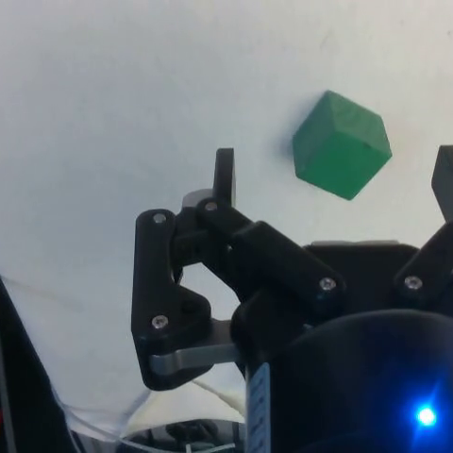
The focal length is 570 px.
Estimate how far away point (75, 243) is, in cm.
53.9
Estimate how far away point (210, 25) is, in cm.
38.7
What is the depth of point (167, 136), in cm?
45.1
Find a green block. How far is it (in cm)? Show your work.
Pixel: (341, 145)
Edges: (321, 187), (362, 108)
Span in pixels = √((362 - 321)² + (187 - 108)²) = 89 px
Physical span ≈ 6.5 cm
Depth = focal length × physical span / span in pixels = 570 × 6.5 / 89 = 41.6 cm
